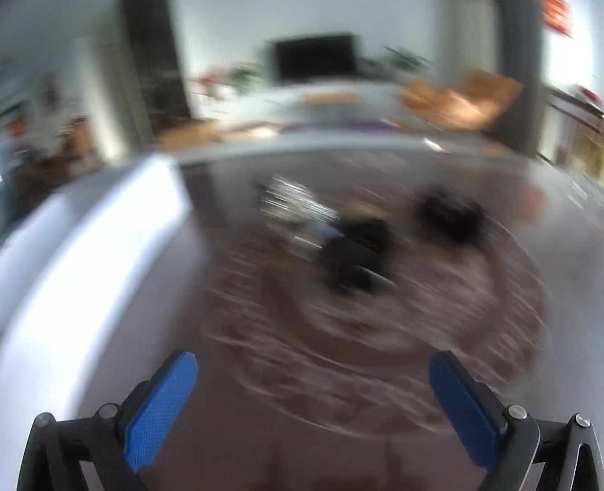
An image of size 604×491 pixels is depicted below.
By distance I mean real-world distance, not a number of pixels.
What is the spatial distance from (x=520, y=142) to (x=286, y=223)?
2777 mm

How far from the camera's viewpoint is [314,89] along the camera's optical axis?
102.42 inches

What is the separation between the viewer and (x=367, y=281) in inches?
9.53

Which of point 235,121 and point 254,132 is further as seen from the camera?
point 235,121

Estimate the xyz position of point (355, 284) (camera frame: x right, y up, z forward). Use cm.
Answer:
(4.8, -3.5, 24.3)

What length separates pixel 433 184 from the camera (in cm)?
39.3

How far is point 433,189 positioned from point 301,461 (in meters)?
0.309

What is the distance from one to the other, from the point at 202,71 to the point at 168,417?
11.956 feet

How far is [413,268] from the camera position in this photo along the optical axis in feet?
0.844

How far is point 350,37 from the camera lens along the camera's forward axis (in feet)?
7.553

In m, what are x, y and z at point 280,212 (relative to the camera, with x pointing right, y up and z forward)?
(-0.024, 0.038, 0.314)

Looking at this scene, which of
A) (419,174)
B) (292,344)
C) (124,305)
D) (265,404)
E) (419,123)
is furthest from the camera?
(419,123)

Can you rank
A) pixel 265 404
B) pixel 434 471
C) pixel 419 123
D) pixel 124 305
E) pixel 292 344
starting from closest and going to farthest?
pixel 434 471 < pixel 265 404 < pixel 292 344 < pixel 124 305 < pixel 419 123

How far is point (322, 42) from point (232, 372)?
125.48 inches

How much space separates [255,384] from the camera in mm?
183

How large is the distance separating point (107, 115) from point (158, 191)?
161.38 inches

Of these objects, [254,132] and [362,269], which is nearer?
[362,269]

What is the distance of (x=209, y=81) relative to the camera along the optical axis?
281.0cm

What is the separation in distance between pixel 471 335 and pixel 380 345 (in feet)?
0.263

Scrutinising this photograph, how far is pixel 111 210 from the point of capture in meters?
0.285

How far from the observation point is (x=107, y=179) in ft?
1.368

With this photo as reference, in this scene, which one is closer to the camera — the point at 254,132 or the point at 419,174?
the point at 419,174

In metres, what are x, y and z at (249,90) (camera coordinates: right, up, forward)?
(-0.619, 1.833, 2.863)
